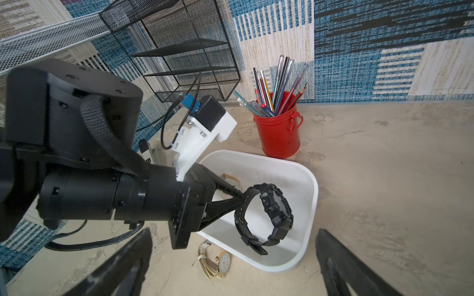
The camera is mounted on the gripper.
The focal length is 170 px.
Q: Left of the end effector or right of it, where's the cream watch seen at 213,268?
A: left
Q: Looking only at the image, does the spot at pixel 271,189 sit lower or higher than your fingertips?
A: higher
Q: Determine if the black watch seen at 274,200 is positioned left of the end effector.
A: no
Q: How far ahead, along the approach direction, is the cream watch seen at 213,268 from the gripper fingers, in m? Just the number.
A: 0.106
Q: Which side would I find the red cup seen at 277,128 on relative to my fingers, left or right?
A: right
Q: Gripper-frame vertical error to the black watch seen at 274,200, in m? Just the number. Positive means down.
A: 0.073
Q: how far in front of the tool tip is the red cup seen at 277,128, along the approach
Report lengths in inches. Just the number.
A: 10.4
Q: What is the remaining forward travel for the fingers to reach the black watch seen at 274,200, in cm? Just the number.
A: 10.8
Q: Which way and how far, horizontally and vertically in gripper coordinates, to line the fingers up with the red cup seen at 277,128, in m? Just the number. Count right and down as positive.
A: (0.087, 0.036)
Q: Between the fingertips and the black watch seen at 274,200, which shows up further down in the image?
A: the fingertips
